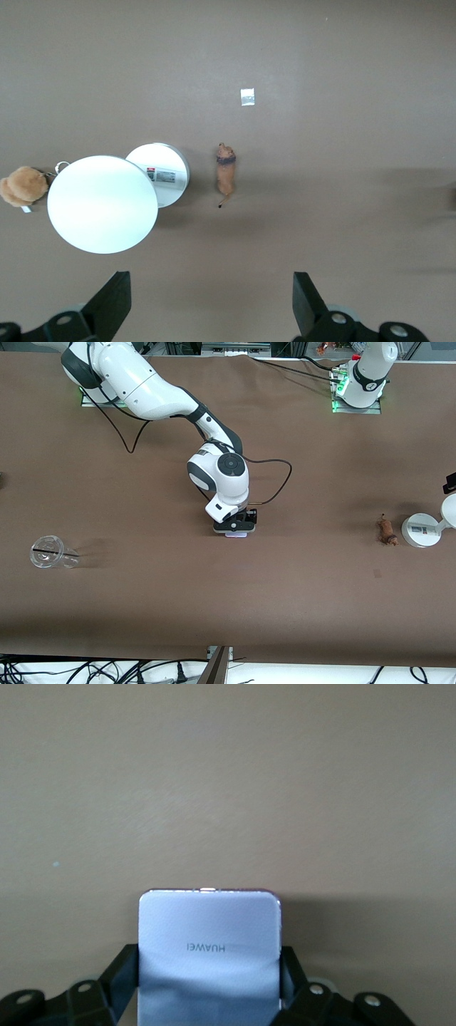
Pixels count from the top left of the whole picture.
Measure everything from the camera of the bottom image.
(1) In this picture, how far from the camera is the phone near (208, 948)?
Solution: around 0.136 m
(2) In this picture, how far from the camera is point (320, 885)?
Solution: around 0.161 m
(3) In this picture, how far from the camera is point (228, 716)?
Solution: around 0.168 m
